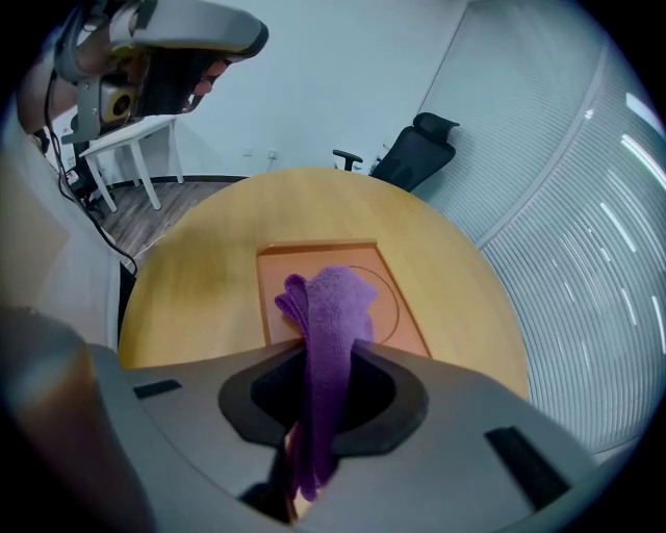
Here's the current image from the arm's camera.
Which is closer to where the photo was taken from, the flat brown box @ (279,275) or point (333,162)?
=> The flat brown box @ (279,275).
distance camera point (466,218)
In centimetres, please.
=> 73 centimetres.
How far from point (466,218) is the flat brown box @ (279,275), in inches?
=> 42 inches.
